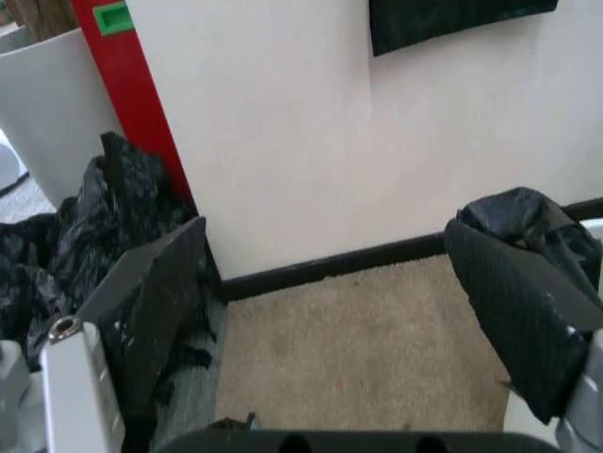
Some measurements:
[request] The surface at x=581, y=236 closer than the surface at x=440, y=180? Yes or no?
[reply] yes
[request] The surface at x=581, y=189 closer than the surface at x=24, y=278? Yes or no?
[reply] no
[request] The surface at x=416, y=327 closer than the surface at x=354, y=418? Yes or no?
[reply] no
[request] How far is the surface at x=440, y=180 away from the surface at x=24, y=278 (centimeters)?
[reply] 82.4
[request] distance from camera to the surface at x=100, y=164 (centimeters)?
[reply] 64.9
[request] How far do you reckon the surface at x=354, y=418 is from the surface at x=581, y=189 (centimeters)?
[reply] 67.3
